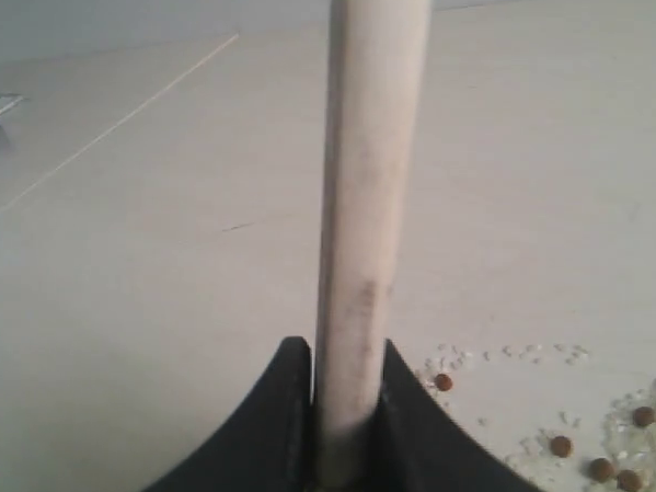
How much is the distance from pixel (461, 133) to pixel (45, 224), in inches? 16.3in
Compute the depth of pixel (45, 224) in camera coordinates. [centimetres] 54.7cm
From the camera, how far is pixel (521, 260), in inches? 11.2in
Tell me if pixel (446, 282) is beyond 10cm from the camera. yes
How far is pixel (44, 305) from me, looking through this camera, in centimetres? 43.0cm
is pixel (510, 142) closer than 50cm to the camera yes
